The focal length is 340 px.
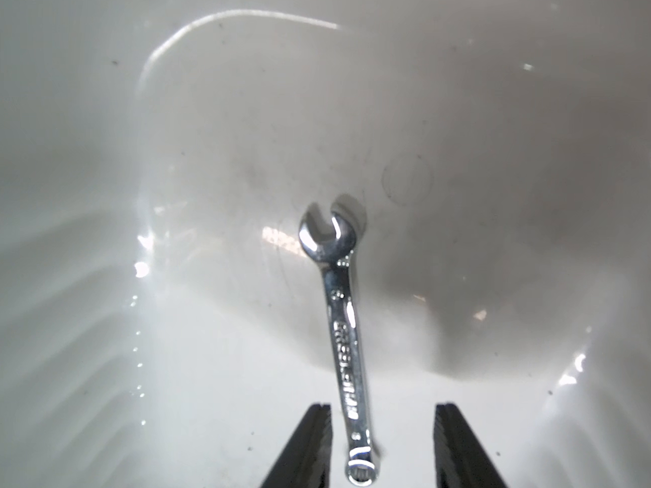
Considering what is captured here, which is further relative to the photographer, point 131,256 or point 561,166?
point 131,256

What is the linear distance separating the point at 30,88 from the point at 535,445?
163mm

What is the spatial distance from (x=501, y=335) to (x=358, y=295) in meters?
0.04

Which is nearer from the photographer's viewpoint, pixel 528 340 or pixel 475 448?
pixel 475 448

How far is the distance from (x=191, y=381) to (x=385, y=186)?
0.09 metres

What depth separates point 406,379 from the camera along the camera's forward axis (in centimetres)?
10.7

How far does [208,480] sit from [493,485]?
12.1cm

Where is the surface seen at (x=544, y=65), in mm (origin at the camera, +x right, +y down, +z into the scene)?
(44, -33, 62)

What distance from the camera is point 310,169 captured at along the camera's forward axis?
0.08 m

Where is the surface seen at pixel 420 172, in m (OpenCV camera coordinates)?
(0.023, -0.016, 0.076)

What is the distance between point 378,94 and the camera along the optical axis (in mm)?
69

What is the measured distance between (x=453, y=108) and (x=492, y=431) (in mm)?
102

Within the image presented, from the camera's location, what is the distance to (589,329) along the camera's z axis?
8.9cm

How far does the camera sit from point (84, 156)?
0.08m

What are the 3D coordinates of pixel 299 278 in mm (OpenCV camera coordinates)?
(-6, 9, 95)

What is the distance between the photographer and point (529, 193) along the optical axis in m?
0.07

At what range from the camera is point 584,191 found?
72 mm

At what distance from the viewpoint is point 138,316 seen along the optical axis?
106 millimetres

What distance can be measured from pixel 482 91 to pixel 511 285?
0.161ft

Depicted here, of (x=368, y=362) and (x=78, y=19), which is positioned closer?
(x=78, y=19)

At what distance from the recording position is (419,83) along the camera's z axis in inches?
2.64
